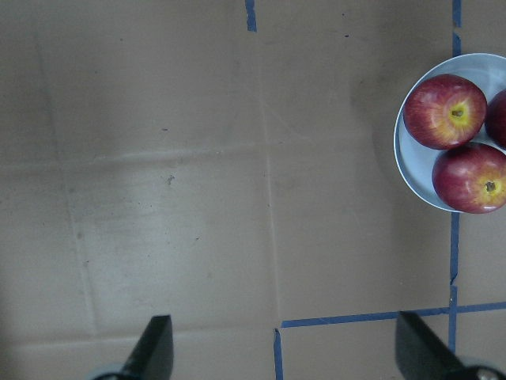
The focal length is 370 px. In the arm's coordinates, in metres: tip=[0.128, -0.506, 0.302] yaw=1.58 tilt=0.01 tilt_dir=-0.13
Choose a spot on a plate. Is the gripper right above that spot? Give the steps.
Plate: pixel (484, 69)
Where the gripper would land: (265, 206)
Offset right in the image ≈ 0.257 m
Offset up in the image ≈ 0.158 m
Image right, in the arm's axes = (cos(yaw), sin(yaw)) = (cos(1.58), sin(1.58)) = (-0.009, 1.000)
Image up, in the arm's axes = (-sin(yaw), cos(yaw)) = (-1.000, -0.009)
Move = offset right × image right + offset up × image up = 0.257 × (-0.009, 1.000) + 0.158 × (-1.000, -0.009) = (-0.160, 0.256) m
Target = tip + move = (0.128, -0.506) + (-0.160, 0.256) = (-0.032, -0.250) m
Distance to move = √((-0.160)² + 0.256²) = 0.302 m
Lined up (within 0.02 m)? 0.302 ≥ 0.02, so no
